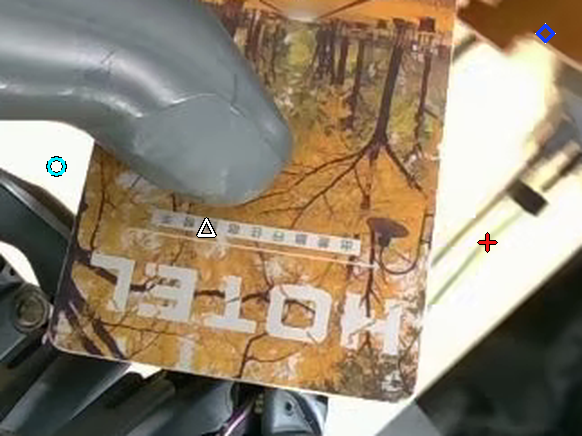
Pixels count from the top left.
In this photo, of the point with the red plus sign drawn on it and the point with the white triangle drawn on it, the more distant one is the point with the red plus sign drawn on it.
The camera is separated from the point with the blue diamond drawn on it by 0.195 m.
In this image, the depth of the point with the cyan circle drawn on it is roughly 0.295 m.
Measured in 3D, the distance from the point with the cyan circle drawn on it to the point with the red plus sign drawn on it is 0.296 m.
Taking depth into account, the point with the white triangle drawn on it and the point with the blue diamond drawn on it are 0.113 m apart.
